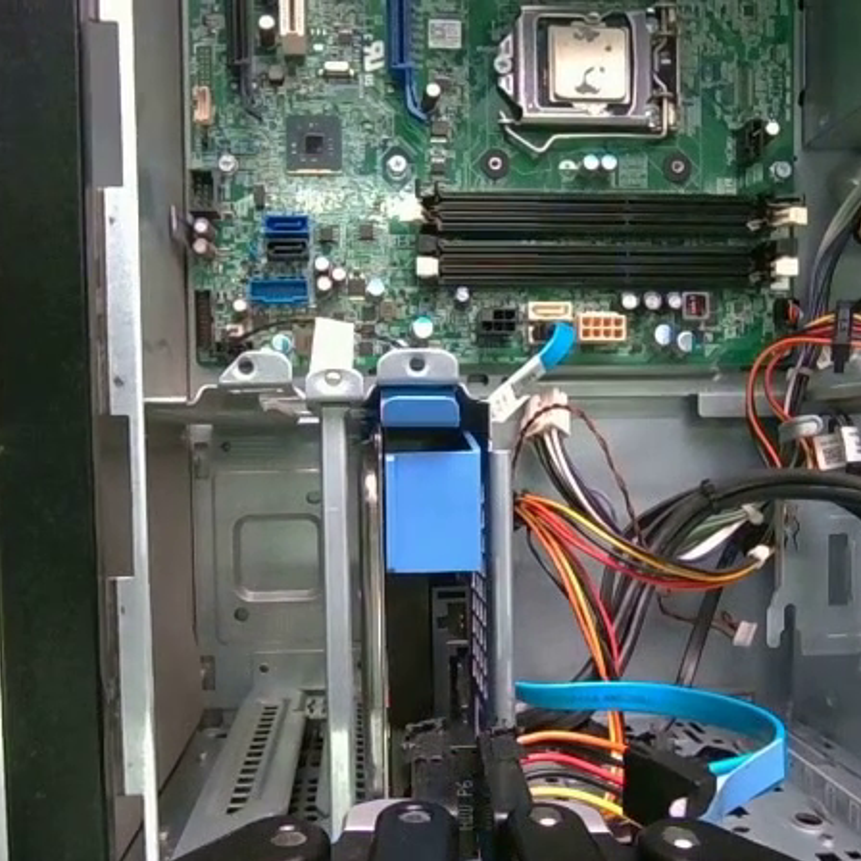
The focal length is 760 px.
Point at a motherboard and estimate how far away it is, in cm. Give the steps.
Position in the image: (460, 177)
Endpoints: (189, 184), (792, 184)
Span in pixels = 792 − 189 = 603 px
True span ≈ 24.8 cm
Depth = focal length × true span ÷ span in pixels = 760 × 24.8 ÷ 603 = 31.3 cm
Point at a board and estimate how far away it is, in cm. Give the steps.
Position in the image: (737, 43)
Endpoints: (191, 184), (792, 184)
Span in pixels = 792 − 191 = 601 px
True span ≈ 24.7 cm
Depth = focal length × true span ÷ span in pixels = 760 × 24.7 ÷ 601 = 31.2 cm
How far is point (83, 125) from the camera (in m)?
0.14
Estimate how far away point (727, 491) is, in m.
0.27
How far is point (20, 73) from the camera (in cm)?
14.1
